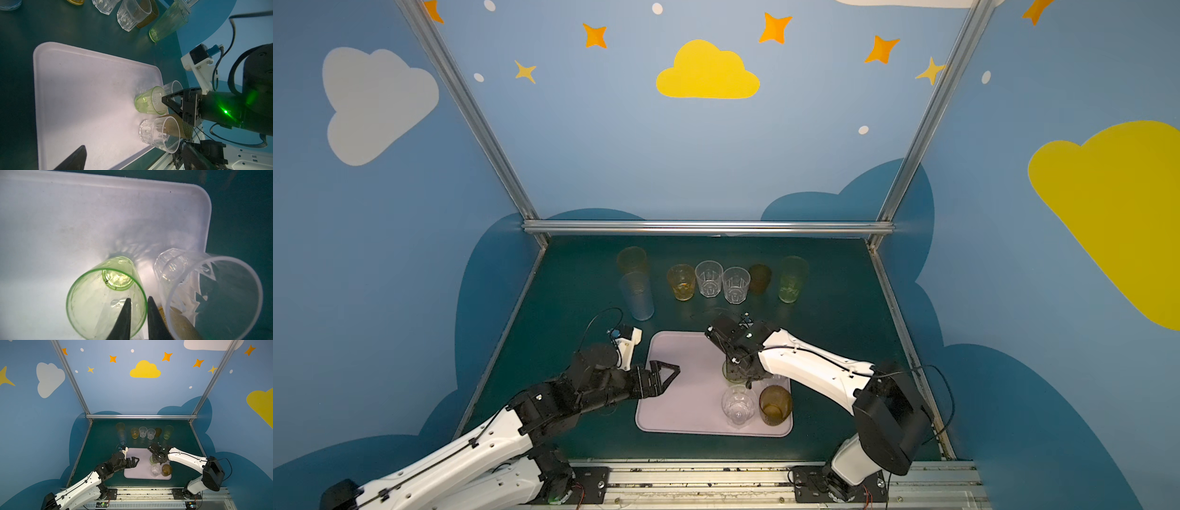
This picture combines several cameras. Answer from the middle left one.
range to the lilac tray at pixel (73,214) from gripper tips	14.7 cm
